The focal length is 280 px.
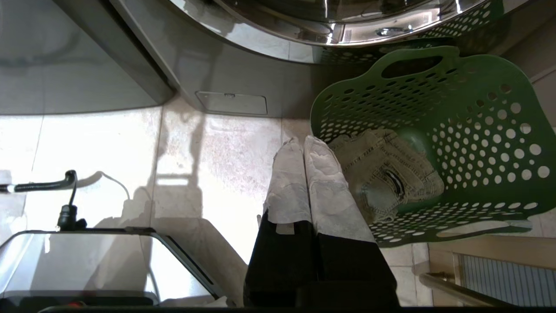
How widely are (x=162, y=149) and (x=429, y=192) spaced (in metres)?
0.685

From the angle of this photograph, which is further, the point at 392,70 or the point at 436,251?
the point at 436,251

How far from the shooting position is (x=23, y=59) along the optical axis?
0.540m

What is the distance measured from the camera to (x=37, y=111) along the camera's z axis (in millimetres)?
757

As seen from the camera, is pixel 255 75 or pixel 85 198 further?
pixel 85 198

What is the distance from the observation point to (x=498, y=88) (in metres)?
0.522

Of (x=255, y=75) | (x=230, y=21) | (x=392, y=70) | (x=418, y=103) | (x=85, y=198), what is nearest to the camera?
(x=230, y=21)

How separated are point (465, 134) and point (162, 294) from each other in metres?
0.680

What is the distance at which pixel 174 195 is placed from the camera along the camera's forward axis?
736 mm

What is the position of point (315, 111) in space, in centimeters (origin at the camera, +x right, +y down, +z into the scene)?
(6.2, -7.8, 49.4)

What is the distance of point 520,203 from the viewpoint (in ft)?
1.675

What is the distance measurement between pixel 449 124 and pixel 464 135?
1.75 inches

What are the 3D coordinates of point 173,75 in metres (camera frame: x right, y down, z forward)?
(-0.235, -0.176, 0.624)

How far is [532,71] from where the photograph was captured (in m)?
0.528

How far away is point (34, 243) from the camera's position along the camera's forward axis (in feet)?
1.515

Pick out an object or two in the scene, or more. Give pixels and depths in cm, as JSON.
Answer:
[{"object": "dark green laundry basket", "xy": [434, 108], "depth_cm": 65.2}, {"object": "crumpled faded denim garment", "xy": [386, 174], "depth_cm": 64.9}]

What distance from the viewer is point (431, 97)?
60.5 centimetres

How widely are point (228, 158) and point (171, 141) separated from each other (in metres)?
0.163
